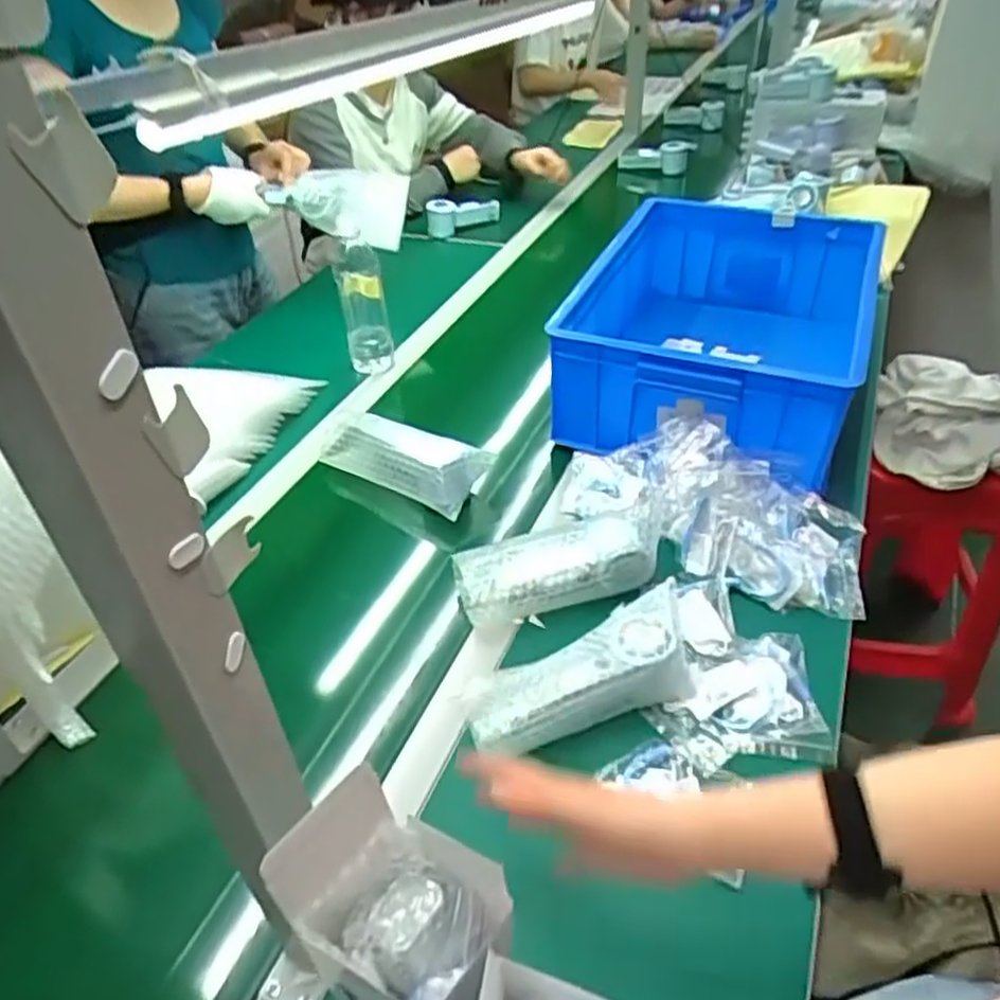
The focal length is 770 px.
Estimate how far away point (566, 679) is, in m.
0.641
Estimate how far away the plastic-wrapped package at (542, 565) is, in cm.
77.2
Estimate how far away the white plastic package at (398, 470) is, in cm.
93.3
